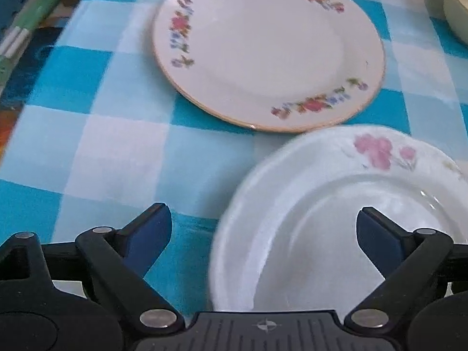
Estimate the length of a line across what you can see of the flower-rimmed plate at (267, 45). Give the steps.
Actual size ≈ 17.2 cm
Edge pixels: (152, 26), (385, 70)
Size in pixels = sqrt((385 - 152)^2 + (70 - 26)^2) = 237 px
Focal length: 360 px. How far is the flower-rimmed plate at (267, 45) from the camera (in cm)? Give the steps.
Depth = focal length * actual size / size in pixels = 360 * 17.2 / 237 = 26.1 cm
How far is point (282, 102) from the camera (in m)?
0.23
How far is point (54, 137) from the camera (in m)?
0.20
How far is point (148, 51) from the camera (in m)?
0.25
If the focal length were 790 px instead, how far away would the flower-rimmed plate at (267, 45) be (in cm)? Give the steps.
Depth = focal length * actual size / size in pixels = 790 * 17.2 / 237 = 57.3 cm
